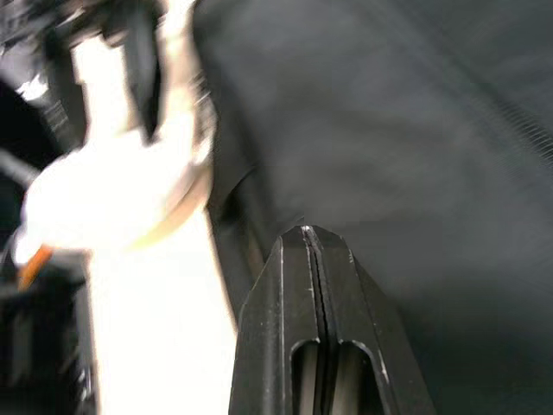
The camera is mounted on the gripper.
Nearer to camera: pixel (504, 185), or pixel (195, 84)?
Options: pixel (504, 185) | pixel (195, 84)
pixel (504, 185)
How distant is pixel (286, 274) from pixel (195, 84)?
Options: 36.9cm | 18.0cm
18.0cm
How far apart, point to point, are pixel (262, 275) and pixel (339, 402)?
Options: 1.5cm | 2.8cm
2.8cm
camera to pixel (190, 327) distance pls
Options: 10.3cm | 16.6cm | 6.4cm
16.6cm
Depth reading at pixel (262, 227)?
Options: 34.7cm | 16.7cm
16.7cm
